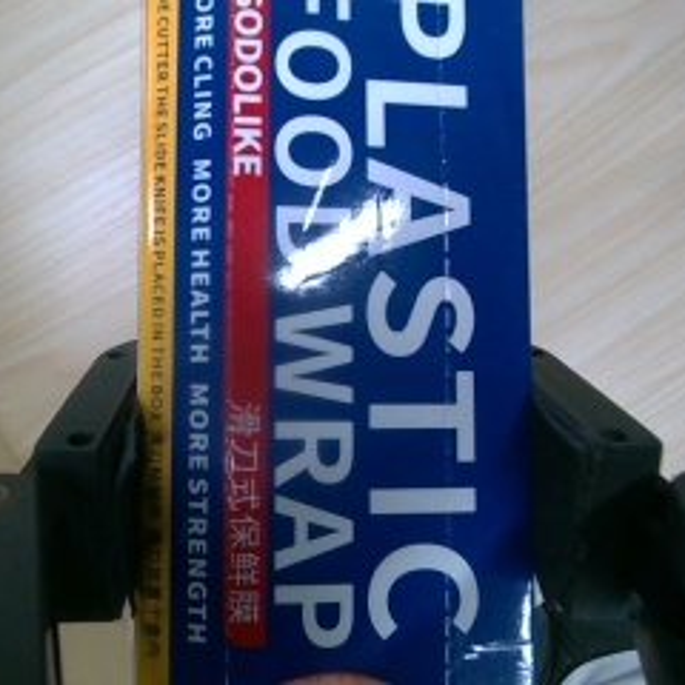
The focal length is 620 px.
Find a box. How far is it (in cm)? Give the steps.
Location: (332, 332)
Endpoints: (141, 342), (526, 342)
Apparent size = 526 - 141 = 385 px
Actual size ≈ 5.4 cm
Depth = focal length · actual size / apparent size = 620 · 5.4 / 385 = 8.7 cm
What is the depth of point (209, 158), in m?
0.086
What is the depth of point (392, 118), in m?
0.088
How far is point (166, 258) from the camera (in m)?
0.085
